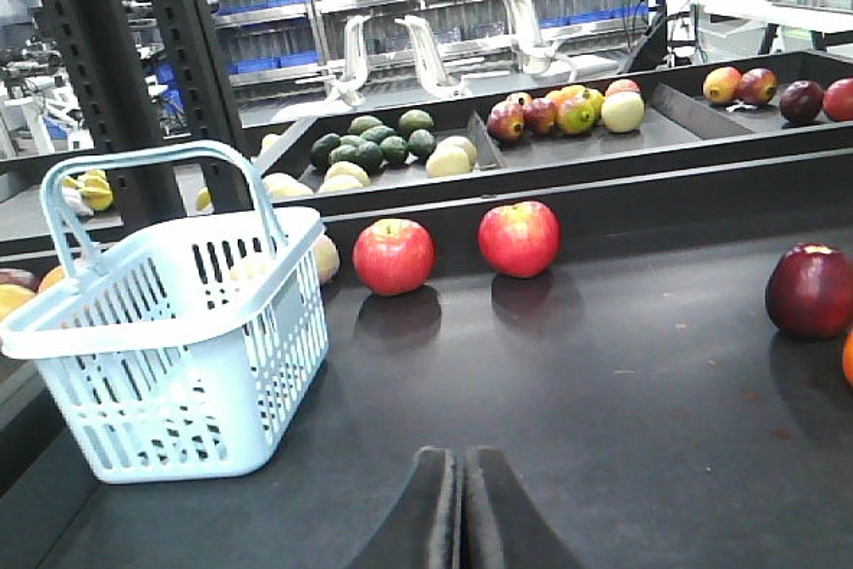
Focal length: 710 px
Q: How far are you from the basket at x=173, y=346? Measure from the fingertips.
(1) 22.8cm
(2) 43.3cm
(3) 12.0cm
(4) 82.2cm
A: 2
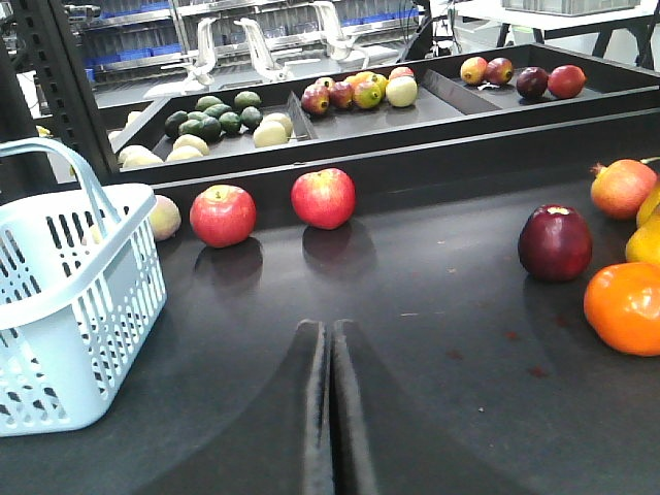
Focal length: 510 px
Q: How far are you from the orange at x=625, y=308? Measure from the fingertips.
(1) 42.0cm
(2) 28.6cm
(3) 61.6cm
(4) 19.5cm
A: 1
